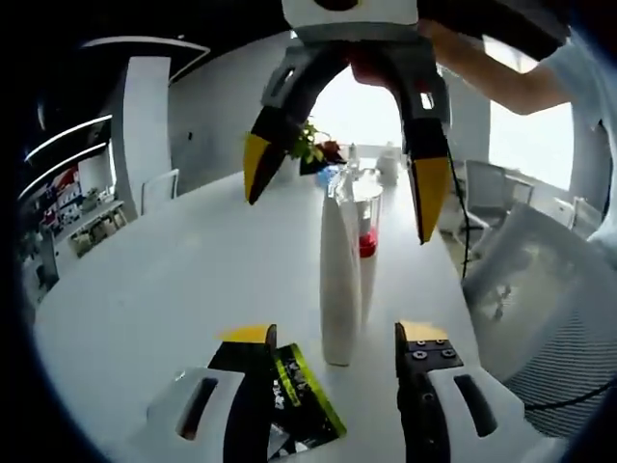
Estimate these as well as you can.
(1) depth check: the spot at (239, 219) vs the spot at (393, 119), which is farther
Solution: Of the spot at (239, 219) and the spot at (393, 119), the one sitting further away is the spot at (393, 119).
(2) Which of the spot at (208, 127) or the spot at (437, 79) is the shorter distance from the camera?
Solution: In the depth comparison of the spot at (208, 127) and the spot at (437, 79), the closer one is the spot at (437, 79).
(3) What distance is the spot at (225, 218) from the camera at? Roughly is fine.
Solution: Relative to the camera, the spot at (225, 218) sits at a depth of 55 centimetres.
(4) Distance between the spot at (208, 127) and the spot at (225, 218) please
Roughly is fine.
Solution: The 3D distance between the spot at (208, 127) and the spot at (225, 218) comes to 244 centimetres.
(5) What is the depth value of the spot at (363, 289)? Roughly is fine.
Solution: The image puts the spot at (363, 289) at a depth of 17 centimetres.
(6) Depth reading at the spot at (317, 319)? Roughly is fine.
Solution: The spot at (317, 319) has a depth from the camera of 24 centimetres.
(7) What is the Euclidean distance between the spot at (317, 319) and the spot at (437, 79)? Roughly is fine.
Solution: Taking depth into account, the spot at (317, 319) and the spot at (437, 79) are 26 centimetres apart.
